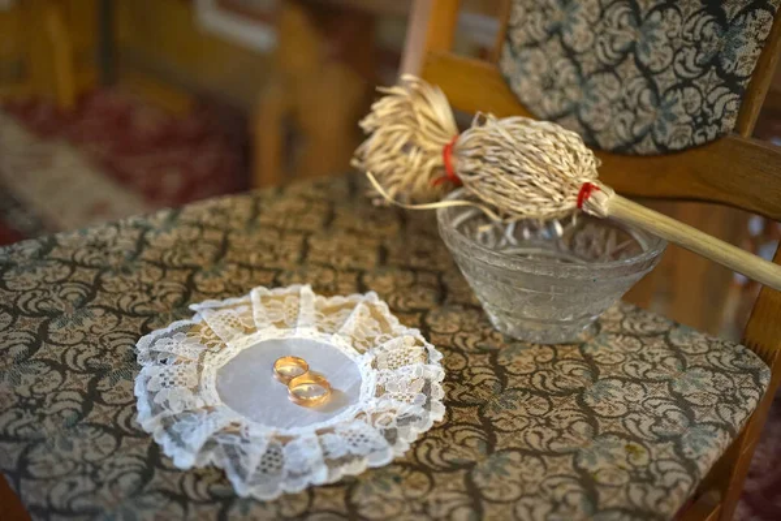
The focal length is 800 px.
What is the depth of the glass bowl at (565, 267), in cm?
71.0
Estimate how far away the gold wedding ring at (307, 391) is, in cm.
61.1
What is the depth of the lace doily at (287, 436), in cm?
61.9
